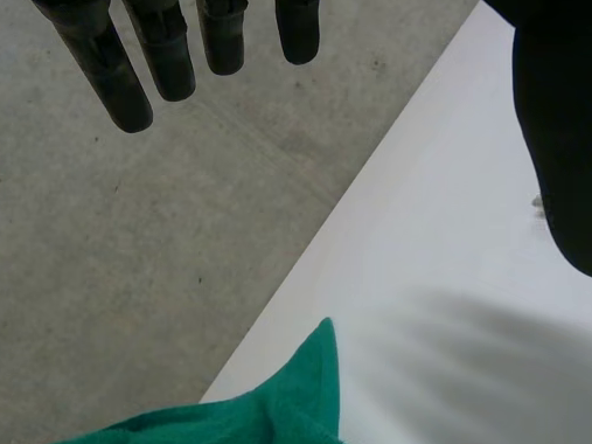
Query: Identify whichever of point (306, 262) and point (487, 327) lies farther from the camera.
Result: point (306, 262)
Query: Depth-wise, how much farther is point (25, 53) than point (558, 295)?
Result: 34.0 cm
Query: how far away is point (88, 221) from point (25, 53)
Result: 21.9 cm
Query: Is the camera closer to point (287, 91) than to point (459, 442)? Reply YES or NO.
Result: NO
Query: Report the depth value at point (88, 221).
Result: 60.3 cm
